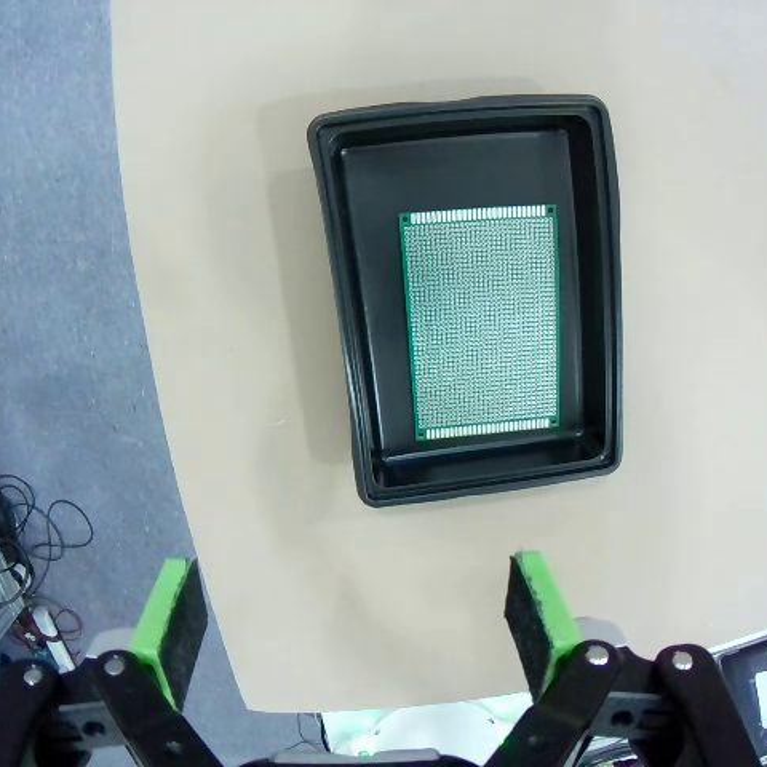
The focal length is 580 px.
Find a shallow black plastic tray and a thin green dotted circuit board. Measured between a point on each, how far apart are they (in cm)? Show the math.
Shallow black plastic tray: at (502, 151), depth ≈ 25.8 cm
Thin green dotted circuit board: at (480, 264), depth ≈ 27.9 cm
Offset across the image ≈ 5.5 cm
Depth offset = 27.9 − 25.8 = 2.1 cm
Total distance = √(offset across the image² + depth offset²) = √(5.5² + 2.1²) = 5.9 cm
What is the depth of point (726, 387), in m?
0.299
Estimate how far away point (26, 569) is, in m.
1.382
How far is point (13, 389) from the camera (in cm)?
123.9
